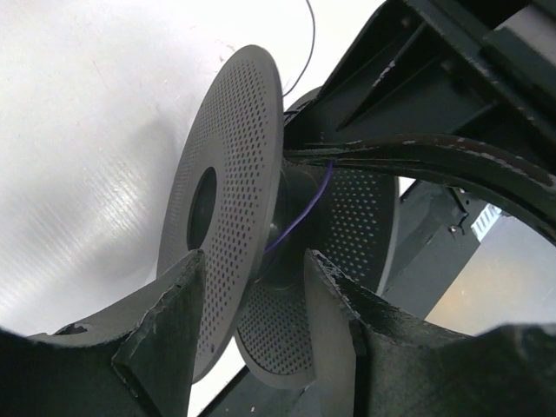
Based on this photo, what's the distance between point [140, 214] and the point near [17, 130]? Answer: 107 millimeters
Depth-wise, point [552, 179] or the point near [17, 130]: which comes first? Answer: Point [552, 179]
Of point [140, 214] and point [374, 48], which is a longer way from the camera? Answer: Point [140, 214]
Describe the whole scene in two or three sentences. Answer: A black spool-like object with two perforated round sides sits between dark gripper parts. A thin purple strand runs near its core. Behind it are a pale, smooth surface and a dark grey area.
So which is further, point [481, 237] or point [174, 392]? Answer: Point [481, 237]
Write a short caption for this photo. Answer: Black spool beside robot gripper fingers
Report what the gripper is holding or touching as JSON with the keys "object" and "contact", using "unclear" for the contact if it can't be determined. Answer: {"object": "black spool with perforated round sides", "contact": "unclear"}
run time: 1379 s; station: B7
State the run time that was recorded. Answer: The recorded run time is 1379 s.
